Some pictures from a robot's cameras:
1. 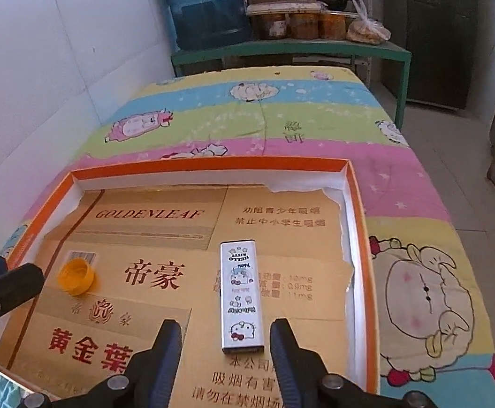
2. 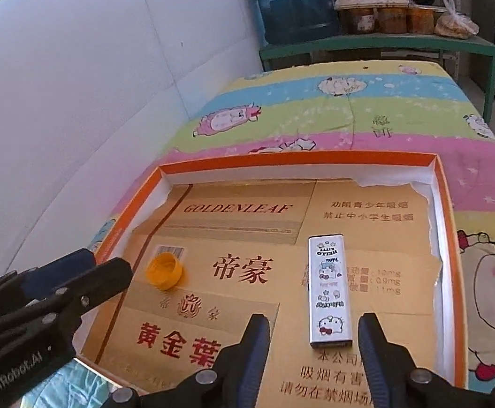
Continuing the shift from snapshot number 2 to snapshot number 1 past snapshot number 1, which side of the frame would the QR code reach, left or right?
Left
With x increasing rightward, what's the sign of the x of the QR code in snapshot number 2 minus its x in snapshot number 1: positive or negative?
Positive
